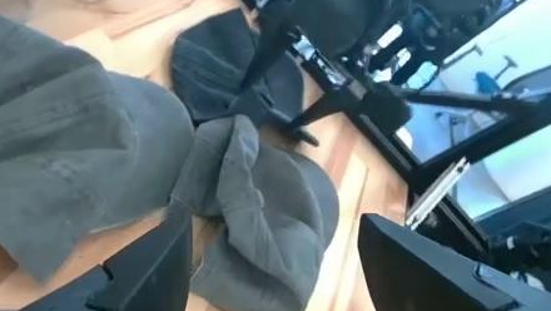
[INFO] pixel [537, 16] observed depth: 3.97 m
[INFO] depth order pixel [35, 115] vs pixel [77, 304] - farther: pixel [35, 115]
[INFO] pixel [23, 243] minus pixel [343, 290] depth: -0.25 m
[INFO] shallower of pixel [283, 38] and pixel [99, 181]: pixel [99, 181]
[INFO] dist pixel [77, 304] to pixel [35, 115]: 0.27 m
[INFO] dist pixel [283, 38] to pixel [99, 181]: 0.21 m
